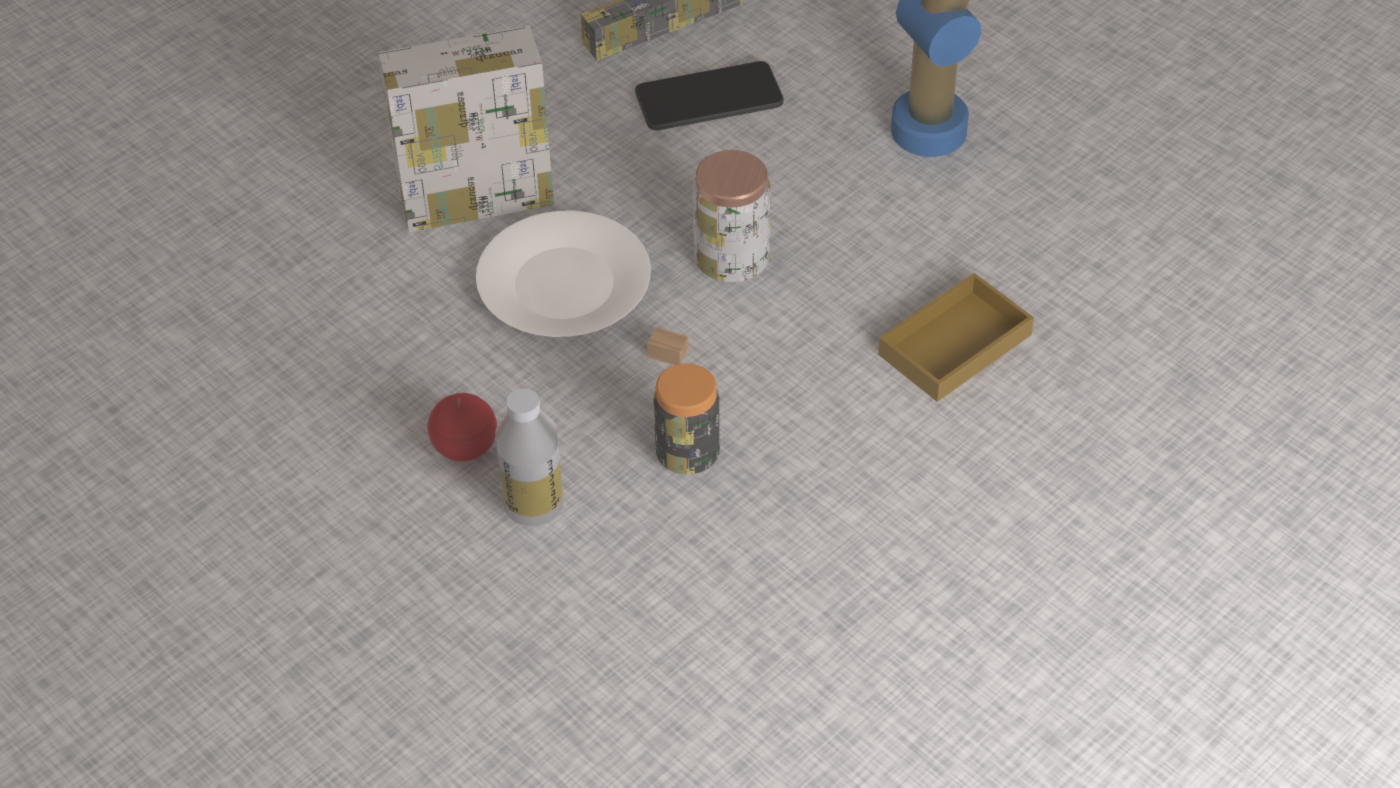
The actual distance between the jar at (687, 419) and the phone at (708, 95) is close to 0.55 m.
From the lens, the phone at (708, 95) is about 2.55 m away.
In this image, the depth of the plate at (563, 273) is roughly 2.38 m.
